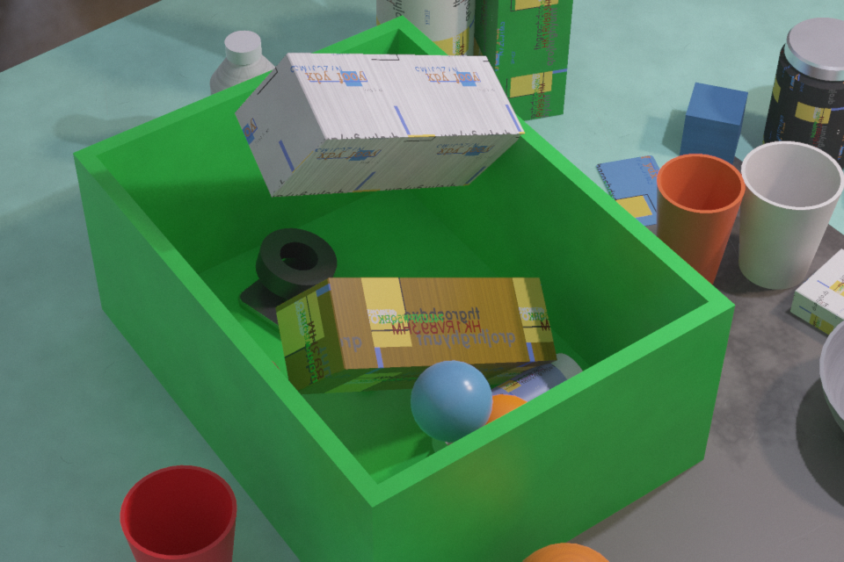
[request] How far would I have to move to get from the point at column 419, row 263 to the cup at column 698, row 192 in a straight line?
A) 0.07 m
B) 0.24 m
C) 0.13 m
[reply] B
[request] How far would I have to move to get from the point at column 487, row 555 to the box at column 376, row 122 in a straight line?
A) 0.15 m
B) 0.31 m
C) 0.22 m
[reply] B
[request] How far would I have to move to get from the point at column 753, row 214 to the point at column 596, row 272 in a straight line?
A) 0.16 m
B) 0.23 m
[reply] A
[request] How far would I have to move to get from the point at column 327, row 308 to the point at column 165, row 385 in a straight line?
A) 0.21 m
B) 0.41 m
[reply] A
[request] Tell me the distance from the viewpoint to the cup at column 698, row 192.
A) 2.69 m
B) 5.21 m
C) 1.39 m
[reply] C
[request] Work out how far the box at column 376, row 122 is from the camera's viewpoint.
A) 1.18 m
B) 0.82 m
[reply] A
